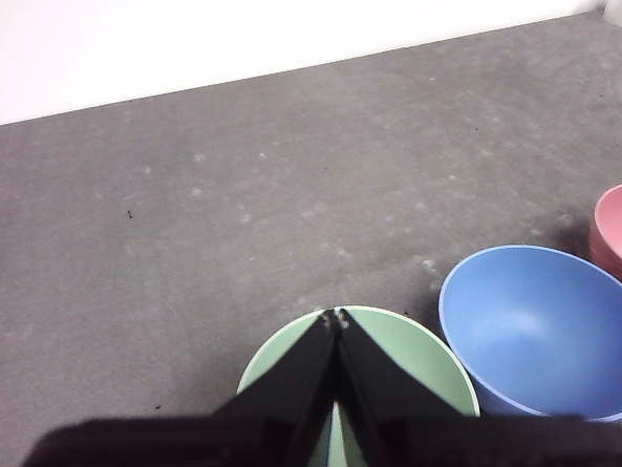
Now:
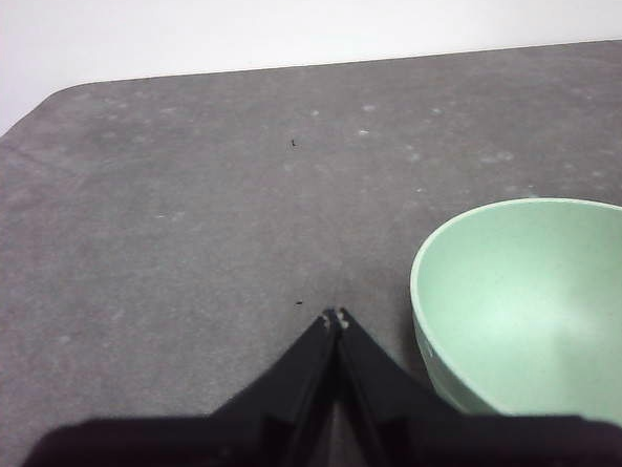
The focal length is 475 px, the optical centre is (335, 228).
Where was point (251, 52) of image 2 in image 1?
[67, 95]
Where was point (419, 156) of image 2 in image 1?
[249, 217]
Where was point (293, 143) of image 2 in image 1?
[129, 214]
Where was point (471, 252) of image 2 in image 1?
hidden
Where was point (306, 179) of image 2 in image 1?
[149, 262]
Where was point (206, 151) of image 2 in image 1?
[40, 239]
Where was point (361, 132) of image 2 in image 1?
[195, 192]
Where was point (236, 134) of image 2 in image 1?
[69, 211]
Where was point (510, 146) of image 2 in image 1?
[324, 194]
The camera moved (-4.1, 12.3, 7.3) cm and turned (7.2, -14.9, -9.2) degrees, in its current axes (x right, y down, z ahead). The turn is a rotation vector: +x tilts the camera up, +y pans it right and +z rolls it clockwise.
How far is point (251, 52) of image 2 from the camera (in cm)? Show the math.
Same point in image 1: (67, 95)
Lens distortion: small
Without the rotation = (67, 95) rotated by (-7.2, 14.9, 9.2) degrees = (233, 140)
Disparity in y = 140 - 52 = 88 px
Pixels from centre = 140 - 228 = -88 px
Depth = (focal length * move down - pixels from centre * move ahead) / disparity = (475 * 12.3 - (-88) * 7.3) / 88 = (5842.5 - (-642.4)) / 88 = 6484.9 / 88 = 73.7 cm
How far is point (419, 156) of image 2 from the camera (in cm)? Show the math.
Same point in image 1: (249, 217)
Lens distortion: small
Without the rotation = (249, 217) rotated by (-7.2, 14.9, 9.2) degrees = (371, 273)
Disparity in y = 273 - 156 = 117 px
Pixels from centre = 273 - 228 = 45 px
Depth = (focal length * move down - pixels from centre * move ahead) / disparity = (475 * 12.3 - 45 * 7.3) / 117 = (5842.5 - 328.5) / 117 = 5514 / 117 = 47.1 cm
